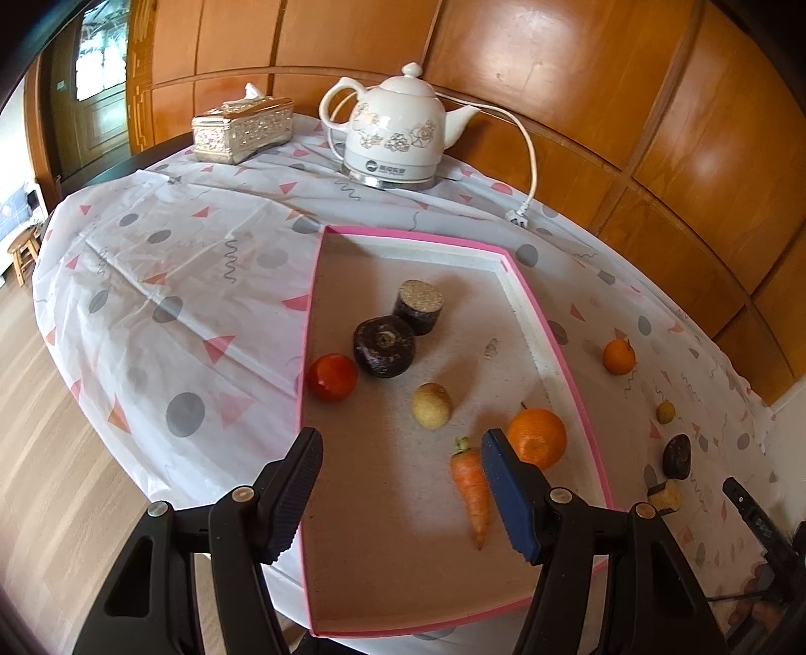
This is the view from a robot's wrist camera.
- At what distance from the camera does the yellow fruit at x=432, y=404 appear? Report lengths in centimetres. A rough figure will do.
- The yellow fruit at x=432, y=404 sits about 18 cm away.
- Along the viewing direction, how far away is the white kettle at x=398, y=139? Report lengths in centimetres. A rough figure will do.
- About 34 cm.
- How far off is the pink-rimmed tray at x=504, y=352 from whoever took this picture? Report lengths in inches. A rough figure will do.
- The pink-rimmed tray at x=504, y=352 sits about 10 in away.
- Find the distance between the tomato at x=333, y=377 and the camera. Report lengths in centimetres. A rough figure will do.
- That's 17 cm.
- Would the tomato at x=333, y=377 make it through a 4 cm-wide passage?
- yep
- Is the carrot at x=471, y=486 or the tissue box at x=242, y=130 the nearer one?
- The carrot is in front.
